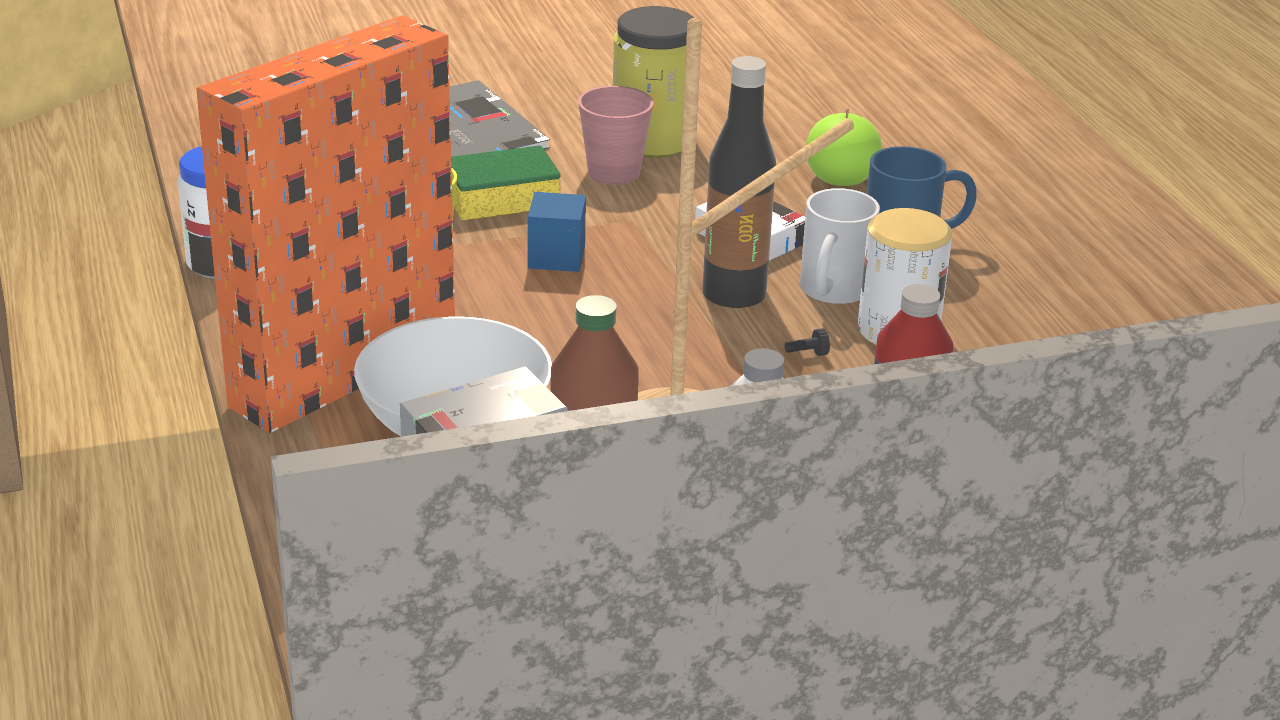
Before I pick it up, is the mug at <835, 244> wider than 0.03 m?
[1] No [2] Yes
Answer: [2]
In this picture, how far from the camera is the jar at <655, 70>?
[1] 0.93 m [2] 2.02 m [3] 9.43 m [4] 4.36 m
Answer: [2]
